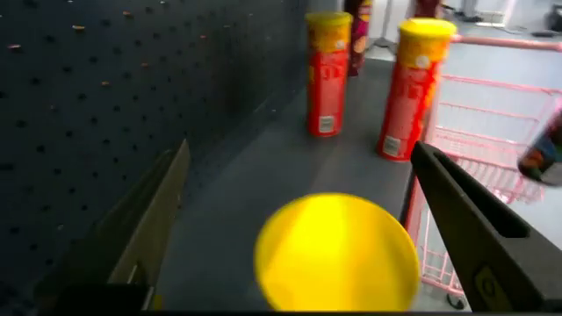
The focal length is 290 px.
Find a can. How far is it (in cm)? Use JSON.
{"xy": [426, 32], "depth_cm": 36.8}
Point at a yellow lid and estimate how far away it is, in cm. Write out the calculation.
Position in the image: (332, 18)
Edge pixels: (306, 18), (352, 18)
Apparent span = 352 − 306 = 46 px
True span ≈ 7.3 cm
Distance from the camera = focal length × true span ÷ apparent span = 290 × 7.3 ÷ 46 = 46.0 cm
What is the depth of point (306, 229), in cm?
14.2
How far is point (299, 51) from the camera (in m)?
0.694
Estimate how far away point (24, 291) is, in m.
0.274
